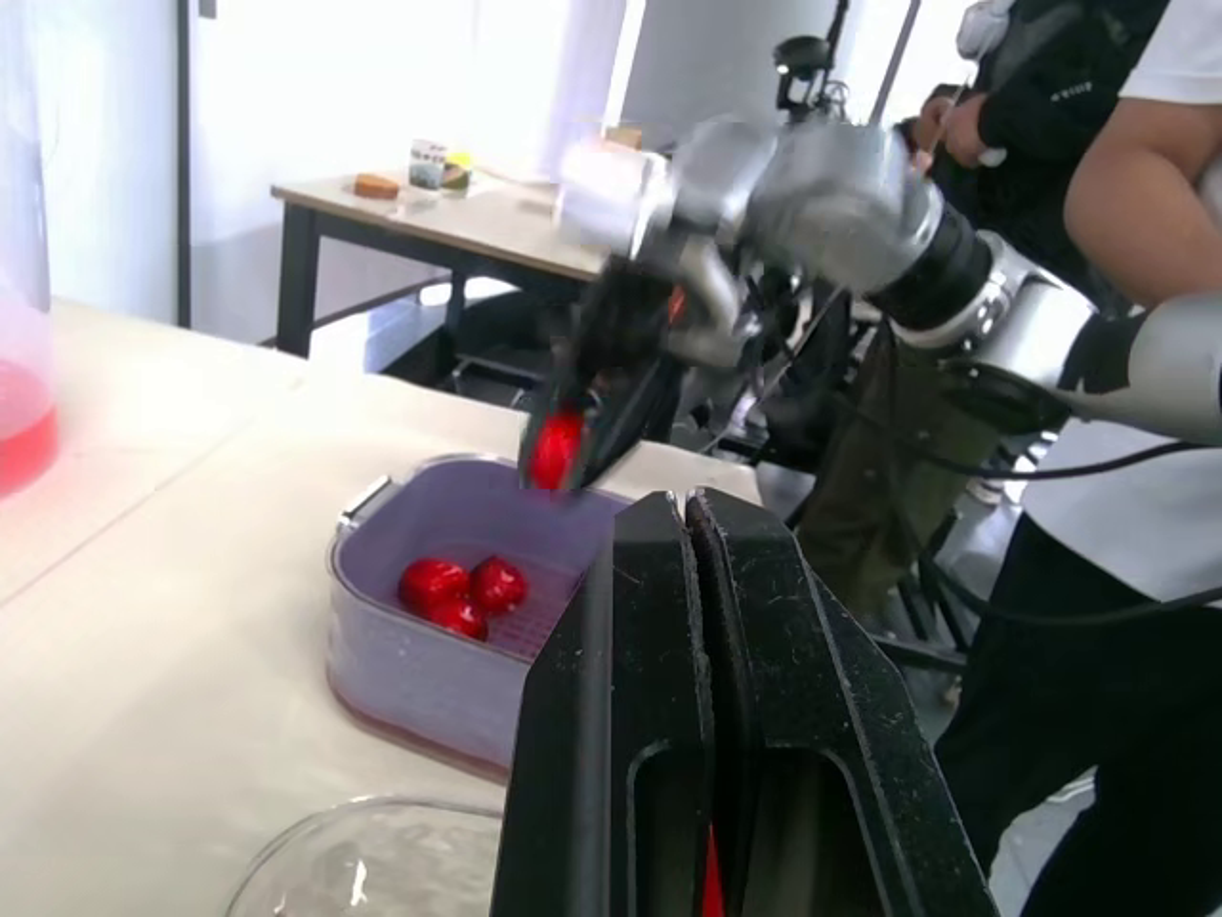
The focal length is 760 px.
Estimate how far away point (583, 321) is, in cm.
28.0
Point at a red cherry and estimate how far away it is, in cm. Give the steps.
Pixel: (499, 583)
Edges: (477, 567), (516, 606)
Span in the image = sqrt((516 - 477)^2 + (606 - 567)^2) = 55 px
Real span ≈ 2.8 cm
Depth = focal length * real span / span in the image = 760 * 2.8 / 55 = 38.7 cm
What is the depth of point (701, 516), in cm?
8.2
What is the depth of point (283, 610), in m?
0.374
